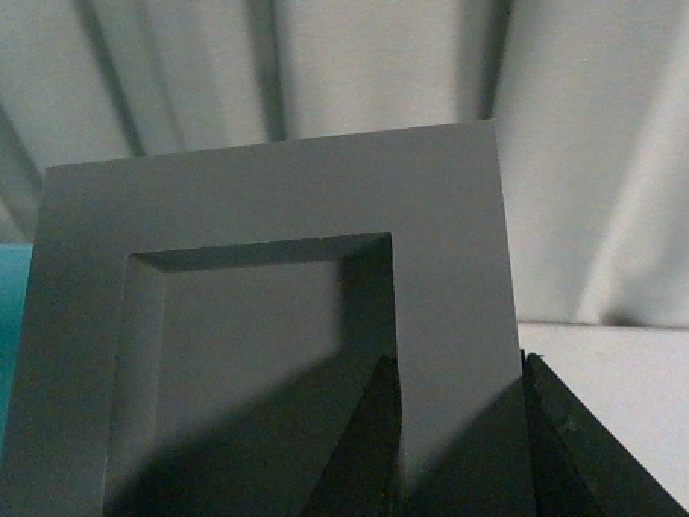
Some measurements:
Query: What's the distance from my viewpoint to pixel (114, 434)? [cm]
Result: It's roughly 10.6 centimetres from the lens.
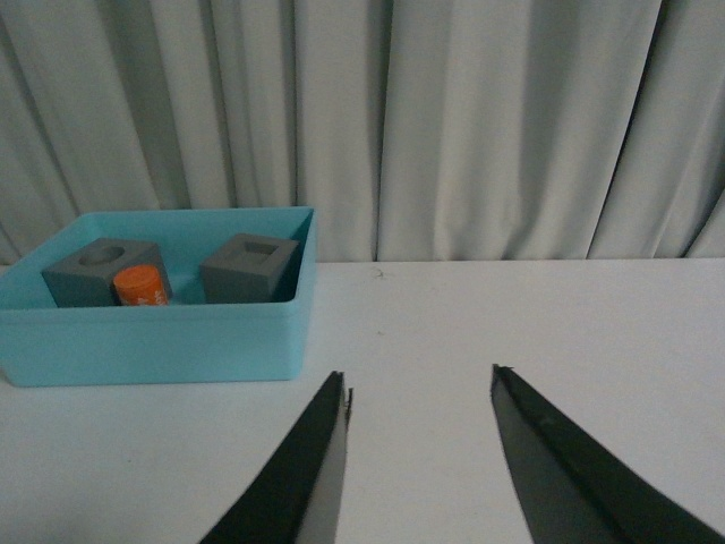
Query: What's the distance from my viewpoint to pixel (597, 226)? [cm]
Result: It's roughly 67.5 centimetres from the lens.
